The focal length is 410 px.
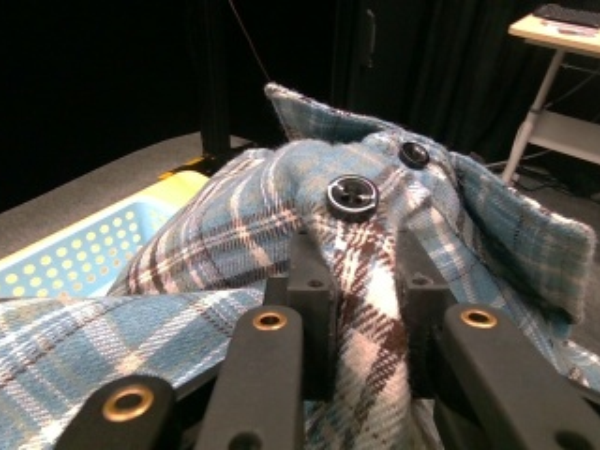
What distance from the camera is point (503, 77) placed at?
1.819 m

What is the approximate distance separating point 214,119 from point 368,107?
2.141 ft

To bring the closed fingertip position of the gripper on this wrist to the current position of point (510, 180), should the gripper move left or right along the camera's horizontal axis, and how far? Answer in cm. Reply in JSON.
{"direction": "right", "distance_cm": 95.0}

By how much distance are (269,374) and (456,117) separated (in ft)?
7.227

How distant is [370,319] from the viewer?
0.270 ft

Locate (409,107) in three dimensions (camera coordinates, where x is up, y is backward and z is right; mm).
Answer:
(624, -2150, 584)

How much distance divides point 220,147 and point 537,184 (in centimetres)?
150.0

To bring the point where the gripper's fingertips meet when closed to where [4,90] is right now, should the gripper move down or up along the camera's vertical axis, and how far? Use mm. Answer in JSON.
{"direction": "up", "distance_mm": 391}

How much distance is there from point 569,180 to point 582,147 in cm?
34.6

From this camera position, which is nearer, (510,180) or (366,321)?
(366,321)

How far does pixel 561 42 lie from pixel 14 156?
5.562ft

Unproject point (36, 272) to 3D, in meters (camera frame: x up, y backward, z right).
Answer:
(-0.044, -0.382, -0.244)

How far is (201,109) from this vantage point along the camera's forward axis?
1.653 m

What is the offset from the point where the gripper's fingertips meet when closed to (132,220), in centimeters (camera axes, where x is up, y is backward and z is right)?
(1.2, -33.5, -19.4)

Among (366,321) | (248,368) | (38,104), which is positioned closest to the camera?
(248,368)

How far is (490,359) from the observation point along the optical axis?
6.0 centimetres

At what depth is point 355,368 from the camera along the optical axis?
8.1 centimetres

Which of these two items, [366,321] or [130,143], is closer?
[366,321]

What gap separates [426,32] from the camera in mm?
1887

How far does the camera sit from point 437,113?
2061 mm

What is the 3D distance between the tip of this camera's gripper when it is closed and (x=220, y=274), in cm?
4.2

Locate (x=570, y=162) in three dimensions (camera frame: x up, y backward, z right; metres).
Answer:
(0.294, -1.861, 1.270)

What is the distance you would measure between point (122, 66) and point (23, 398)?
1.571 m

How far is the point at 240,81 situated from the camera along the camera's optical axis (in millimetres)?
1647

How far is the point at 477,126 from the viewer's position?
1959mm

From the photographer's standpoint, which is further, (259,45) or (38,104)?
(259,45)

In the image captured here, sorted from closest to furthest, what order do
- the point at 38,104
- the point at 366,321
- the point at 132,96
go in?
the point at 366,321 → the point at 38,104 → the point at 132,96
